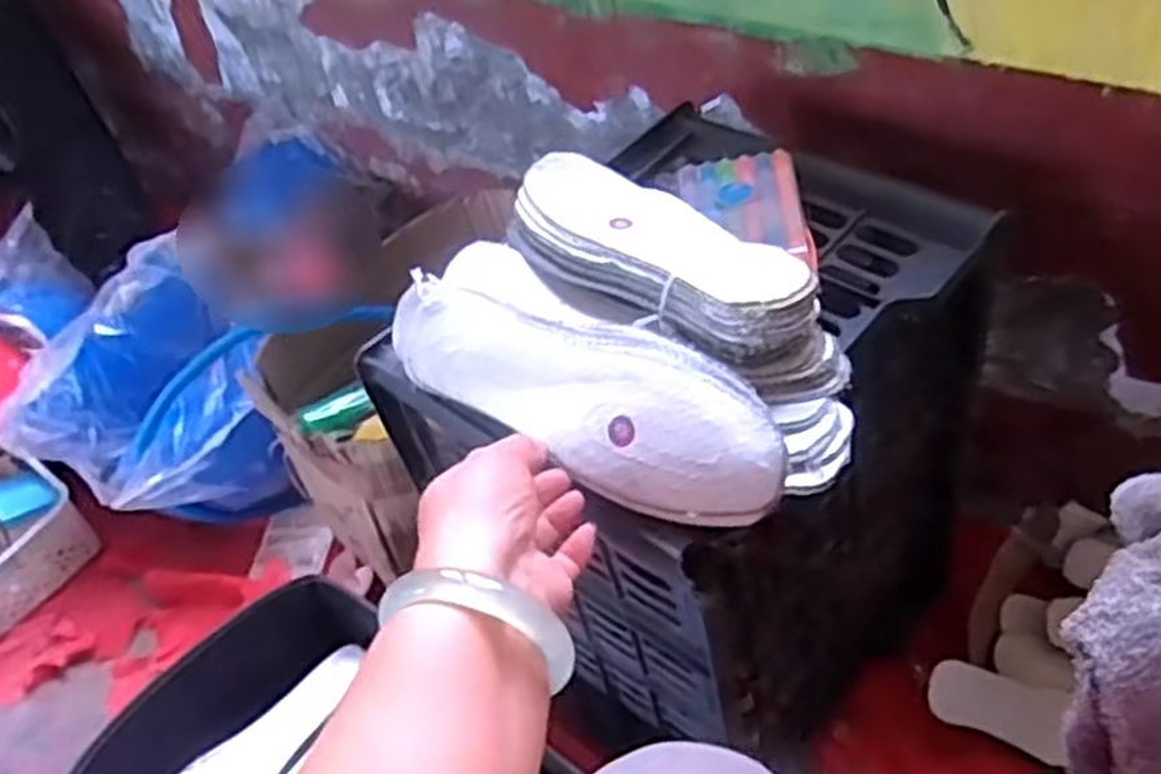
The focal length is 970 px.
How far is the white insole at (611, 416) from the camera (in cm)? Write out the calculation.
Edge pixels: (399, 302), (781, 499)
Real size: about 23.0 cm
Size in the image = sqrt((781 - 399)^2 + (499 - 302)^2) = 430 px
Distance from the camera = focal length * real size / size in the image = 970 * 23.0 / 430 = 51.9 cm
